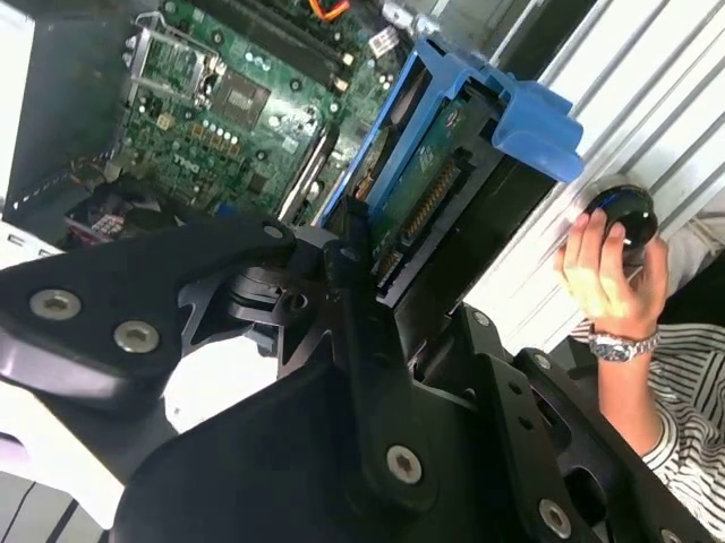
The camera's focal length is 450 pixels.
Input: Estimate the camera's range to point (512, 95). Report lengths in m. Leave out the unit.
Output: 0.103
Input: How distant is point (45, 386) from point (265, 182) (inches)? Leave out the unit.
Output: 16.1
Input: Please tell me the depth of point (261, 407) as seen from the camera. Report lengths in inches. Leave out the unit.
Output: 2.7
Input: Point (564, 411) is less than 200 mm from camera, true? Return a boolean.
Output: True
